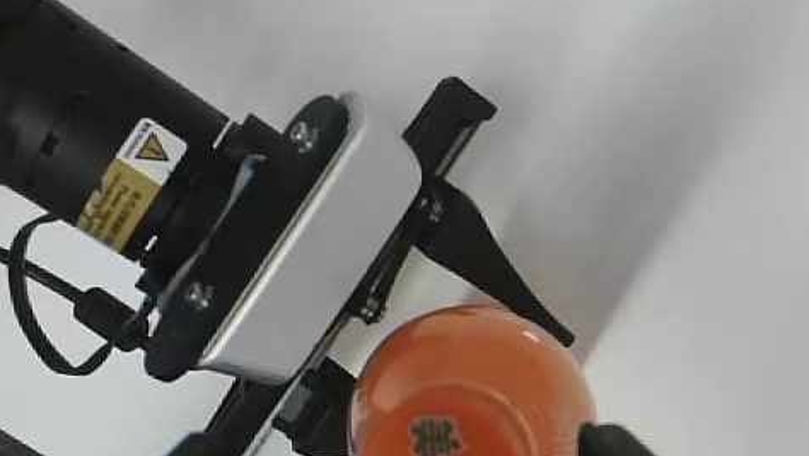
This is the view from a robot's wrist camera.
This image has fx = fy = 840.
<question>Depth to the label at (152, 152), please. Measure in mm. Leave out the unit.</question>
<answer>240</answer>
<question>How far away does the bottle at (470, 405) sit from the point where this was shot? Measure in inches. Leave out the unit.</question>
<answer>5.6</answer>
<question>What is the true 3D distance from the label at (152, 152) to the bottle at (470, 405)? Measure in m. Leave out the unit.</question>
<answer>0.142</answer>
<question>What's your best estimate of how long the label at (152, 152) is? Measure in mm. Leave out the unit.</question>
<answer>40</answer>
